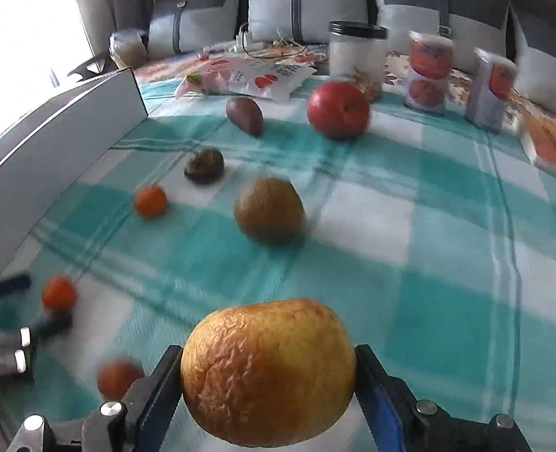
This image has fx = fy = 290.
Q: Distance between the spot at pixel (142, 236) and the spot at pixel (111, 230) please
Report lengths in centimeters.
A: About 4.4cm
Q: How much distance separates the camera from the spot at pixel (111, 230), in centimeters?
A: About 24.8cm
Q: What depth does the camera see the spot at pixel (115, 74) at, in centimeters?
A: About 35.3cm
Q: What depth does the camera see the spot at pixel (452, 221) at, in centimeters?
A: About 21.6cm
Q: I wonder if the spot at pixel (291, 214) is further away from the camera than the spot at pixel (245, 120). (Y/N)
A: N
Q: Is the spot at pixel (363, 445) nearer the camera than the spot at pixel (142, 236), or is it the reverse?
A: The spot at pixel (363, 445)
